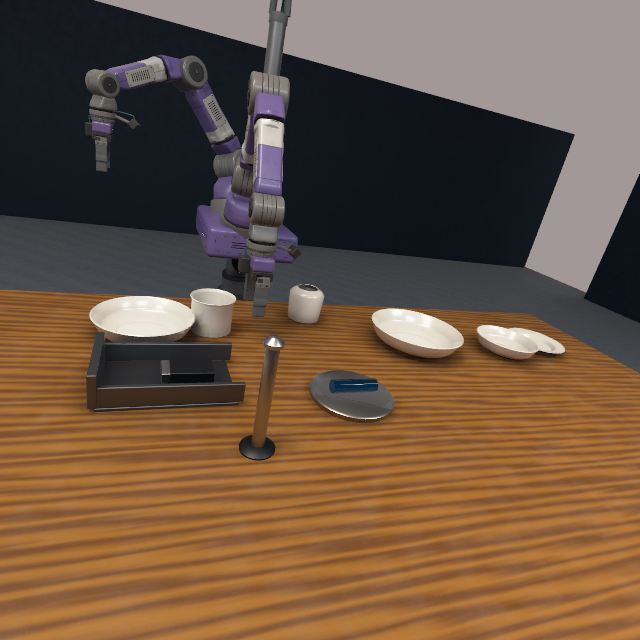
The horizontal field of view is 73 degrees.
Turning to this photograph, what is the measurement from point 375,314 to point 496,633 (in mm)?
837

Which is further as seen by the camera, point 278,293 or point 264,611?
point 278,293

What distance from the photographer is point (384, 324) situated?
49.87 inches

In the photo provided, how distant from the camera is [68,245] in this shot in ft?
12.30

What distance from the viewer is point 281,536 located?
0.56 metres

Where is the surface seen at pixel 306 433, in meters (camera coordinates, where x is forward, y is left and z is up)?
(0.761, 0.024, -0.202)

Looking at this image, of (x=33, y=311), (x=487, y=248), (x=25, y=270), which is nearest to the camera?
(x=33, y=311)

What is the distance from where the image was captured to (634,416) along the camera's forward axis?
41.80 inches

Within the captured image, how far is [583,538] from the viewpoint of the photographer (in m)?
0.65

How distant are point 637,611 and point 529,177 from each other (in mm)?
6642

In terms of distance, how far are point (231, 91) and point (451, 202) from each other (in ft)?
10.45

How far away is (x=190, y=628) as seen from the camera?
1.431 ft

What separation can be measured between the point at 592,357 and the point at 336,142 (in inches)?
169.12

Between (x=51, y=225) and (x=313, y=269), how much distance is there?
261.8 centimetres

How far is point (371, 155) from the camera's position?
522.7 cm

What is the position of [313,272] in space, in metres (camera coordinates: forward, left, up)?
(4.394, 0.067, 0.488)

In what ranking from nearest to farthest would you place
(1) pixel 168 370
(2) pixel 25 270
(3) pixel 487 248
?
1. (1) pixel 168 370
2. (2) pixel 25 270
3. (3) pixel 487 248

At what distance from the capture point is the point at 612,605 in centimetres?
55.3

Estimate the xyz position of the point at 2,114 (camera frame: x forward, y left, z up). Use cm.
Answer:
(389.3, 289.0, 187.1)

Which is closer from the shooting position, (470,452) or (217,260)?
(470,452)

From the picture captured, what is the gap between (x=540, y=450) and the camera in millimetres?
848

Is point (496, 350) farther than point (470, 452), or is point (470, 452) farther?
point (496, 350)

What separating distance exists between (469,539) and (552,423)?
1.539 ft
